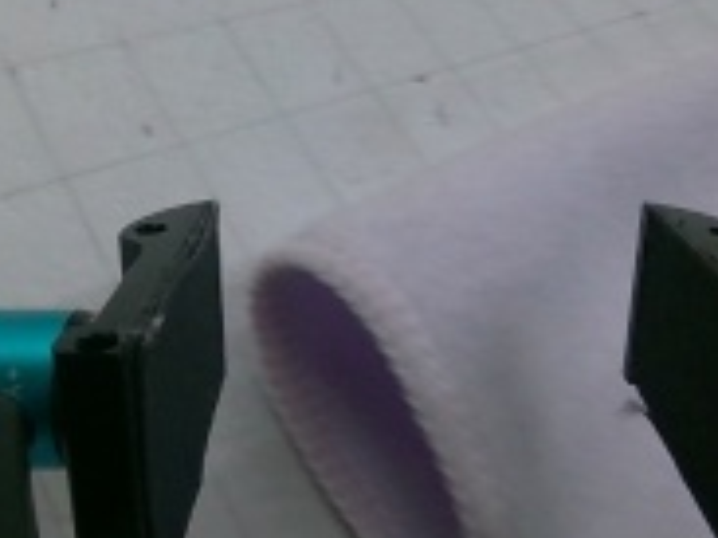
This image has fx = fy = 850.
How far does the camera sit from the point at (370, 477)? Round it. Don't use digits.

Ten centimetres.

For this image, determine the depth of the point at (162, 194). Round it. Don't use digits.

Thirteen centimetres.

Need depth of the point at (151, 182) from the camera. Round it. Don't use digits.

Thirteen centimetres.

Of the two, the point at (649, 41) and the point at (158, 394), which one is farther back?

The point at (649, 41).

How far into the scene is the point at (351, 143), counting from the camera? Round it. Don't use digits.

Fifteen centimetres.

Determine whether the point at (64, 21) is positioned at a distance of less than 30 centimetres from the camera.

Yes.

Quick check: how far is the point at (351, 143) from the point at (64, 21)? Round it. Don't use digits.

Five centimetres.

